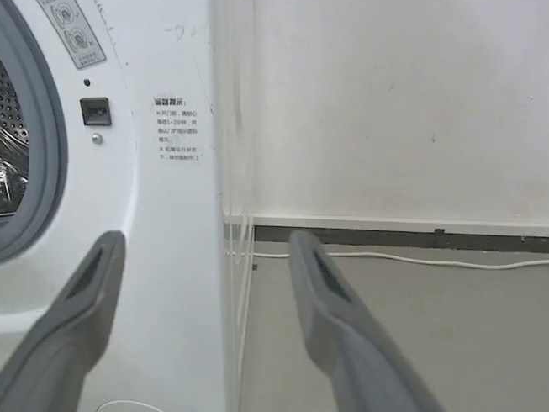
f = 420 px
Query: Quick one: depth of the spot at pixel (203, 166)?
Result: 29.9 centimeters.
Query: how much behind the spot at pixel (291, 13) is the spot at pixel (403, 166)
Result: 13.5 centimeters.
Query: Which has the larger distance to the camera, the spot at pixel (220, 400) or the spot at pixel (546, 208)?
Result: The spot at pixel (546, 208).
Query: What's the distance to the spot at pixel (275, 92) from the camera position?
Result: 81.5 centimeters.
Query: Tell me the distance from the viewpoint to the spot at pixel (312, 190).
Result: 91.4 centimeters.
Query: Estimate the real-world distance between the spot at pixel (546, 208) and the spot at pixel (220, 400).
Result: 79.0 centimeters.
